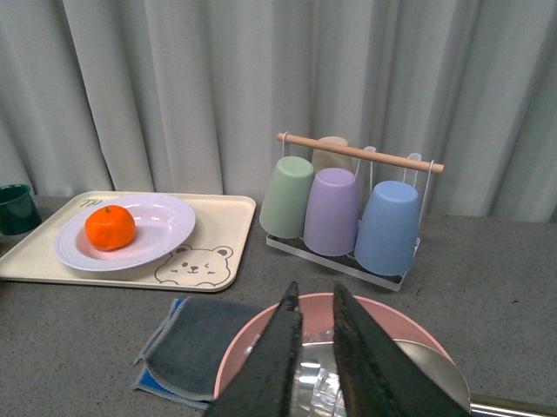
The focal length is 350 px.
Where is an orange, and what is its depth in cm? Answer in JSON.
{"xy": [110, 227], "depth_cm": 55.9}
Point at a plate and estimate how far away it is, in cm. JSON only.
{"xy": [161, 227], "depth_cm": 64.4}
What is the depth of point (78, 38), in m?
0.56
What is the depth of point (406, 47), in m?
0.57
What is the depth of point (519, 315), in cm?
46.2
